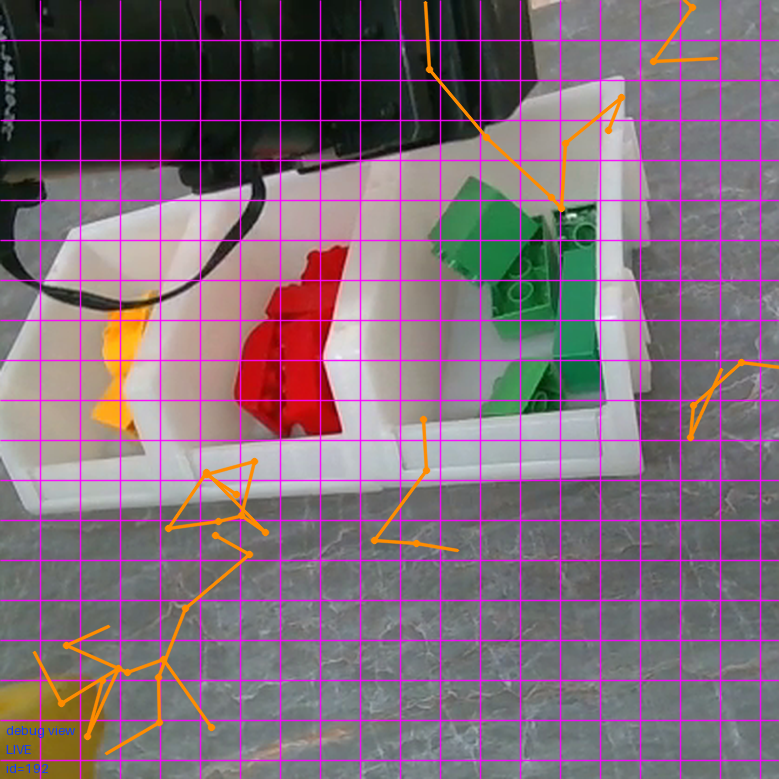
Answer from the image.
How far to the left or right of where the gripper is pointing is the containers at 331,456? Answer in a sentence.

I'd say 6.5 cm left.

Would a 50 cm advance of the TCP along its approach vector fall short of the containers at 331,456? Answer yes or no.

No.

